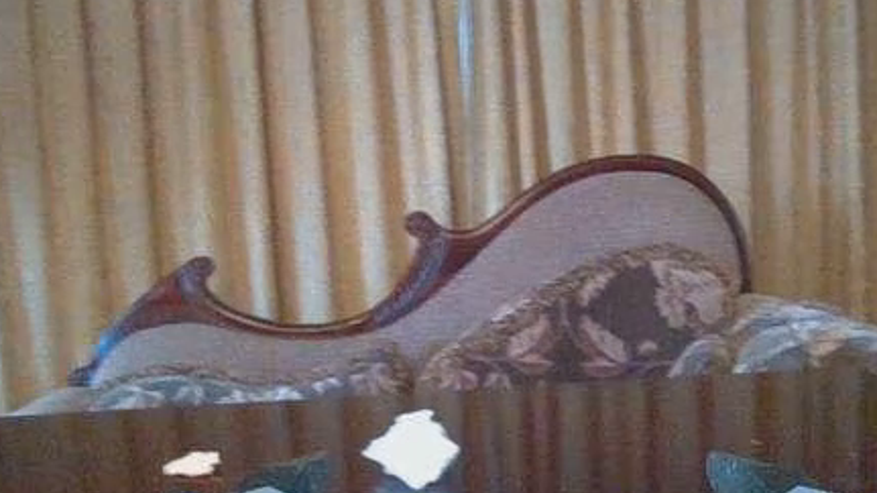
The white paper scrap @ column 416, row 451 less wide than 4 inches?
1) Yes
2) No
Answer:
1)
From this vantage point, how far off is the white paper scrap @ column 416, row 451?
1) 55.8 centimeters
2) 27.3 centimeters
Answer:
1)
